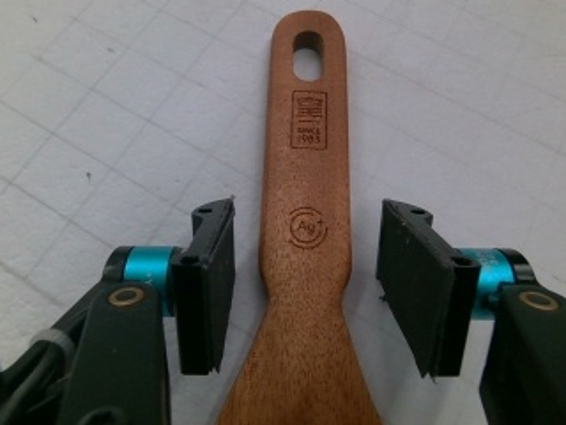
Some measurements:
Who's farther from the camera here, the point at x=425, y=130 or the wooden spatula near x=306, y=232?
The point at x=425, y=130 is further away.

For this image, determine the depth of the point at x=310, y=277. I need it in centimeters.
About 9.9 centimeters.

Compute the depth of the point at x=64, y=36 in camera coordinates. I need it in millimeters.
131 millimeters, roughly.

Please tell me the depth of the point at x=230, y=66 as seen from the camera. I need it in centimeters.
13.0 centimeters or so.

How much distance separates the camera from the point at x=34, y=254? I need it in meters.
The point at x=34, y=254 sits about 0.105 meters away.

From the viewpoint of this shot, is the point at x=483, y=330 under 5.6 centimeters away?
No

